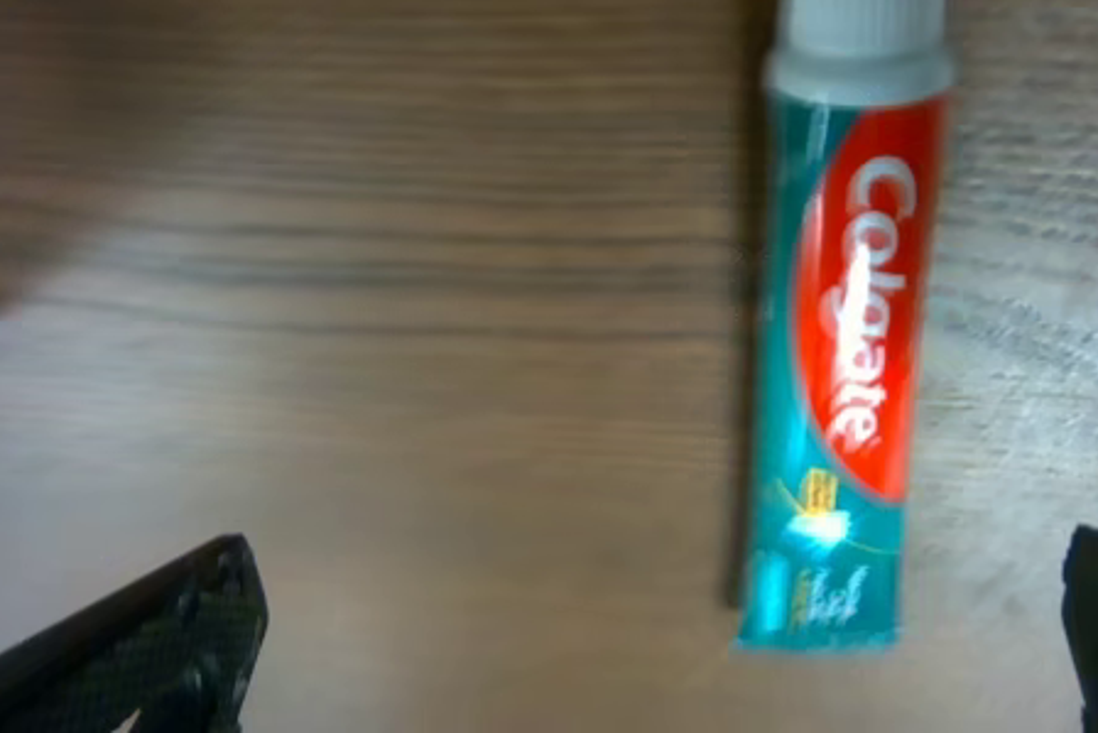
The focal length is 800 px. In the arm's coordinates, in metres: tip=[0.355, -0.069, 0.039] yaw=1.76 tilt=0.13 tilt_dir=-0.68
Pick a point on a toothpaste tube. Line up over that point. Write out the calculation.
Toothpaste tube: at (859, 60)
Spot straight below the gripper: (673, 346)
Error right in the image ~ 0.022 m
Error up in the image ~ 0.055 m
Image right, in the arm's axes = (cos(yaw), sin(yaw)) = (cos(1.76), sin(1.76)) = (-0.188, 0.982)
Image up, in the arm's axes = (-sin(yaw), cos(yaw)) = (-0.982, -0.188)
Move = error right * image right + error up * image up = 0.022 * (-0.188, 0.982) + 0.055 * (-0.982, -0.188) = (-0.058, 0.011) m
Target = tip + move = (0.355, -0.069) + (-0.058, 0.011) = (0.297, -0.058) m
Distance to move = sqrt((-0.058)**2 + 0.011**2) = 0.059 m
Lined up already (within 0.02 m)? 0.059 >= 0.02, so no
